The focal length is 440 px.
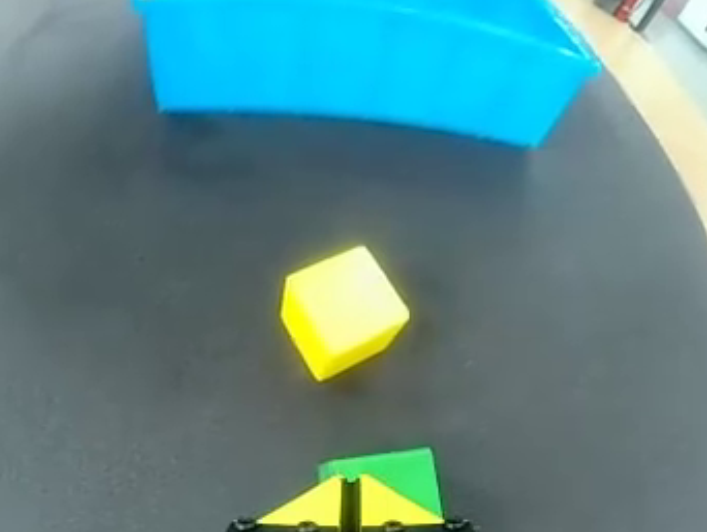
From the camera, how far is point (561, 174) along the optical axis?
22.8 cm

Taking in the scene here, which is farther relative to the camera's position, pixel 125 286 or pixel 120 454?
pixel 125 286

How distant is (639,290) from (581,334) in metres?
0.057

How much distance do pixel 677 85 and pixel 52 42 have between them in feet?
10.650

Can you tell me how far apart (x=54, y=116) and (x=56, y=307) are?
4.83 inches

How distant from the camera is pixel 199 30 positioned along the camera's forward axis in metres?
0.163

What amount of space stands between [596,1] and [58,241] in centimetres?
393.7

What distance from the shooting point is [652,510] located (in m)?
0.137

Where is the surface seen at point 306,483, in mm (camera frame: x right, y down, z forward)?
(-16, 70, 129)

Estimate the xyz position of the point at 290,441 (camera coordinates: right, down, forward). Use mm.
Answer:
(-21, 57, 135)

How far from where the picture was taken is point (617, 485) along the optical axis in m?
0.142

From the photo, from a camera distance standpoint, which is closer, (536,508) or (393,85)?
(536,508)

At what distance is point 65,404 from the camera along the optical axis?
0.126 m

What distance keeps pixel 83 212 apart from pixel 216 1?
0.105 metres

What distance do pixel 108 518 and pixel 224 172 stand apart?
0.147 meters

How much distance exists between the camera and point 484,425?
0.486ft

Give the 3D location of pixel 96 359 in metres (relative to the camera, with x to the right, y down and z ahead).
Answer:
(-0.094, 0.031, 0.136)

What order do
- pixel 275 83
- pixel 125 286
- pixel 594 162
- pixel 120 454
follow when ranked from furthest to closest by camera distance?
pixel 594 162, pixel 275 83, pixel 125 286, pixel 120 454

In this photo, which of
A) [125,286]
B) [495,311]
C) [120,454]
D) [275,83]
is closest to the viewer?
[120,454]

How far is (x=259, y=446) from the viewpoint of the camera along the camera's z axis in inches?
5.21

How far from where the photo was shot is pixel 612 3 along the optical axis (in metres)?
2.673

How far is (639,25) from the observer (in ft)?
8.697

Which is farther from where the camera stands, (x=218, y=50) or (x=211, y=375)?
(x=218, y=50)
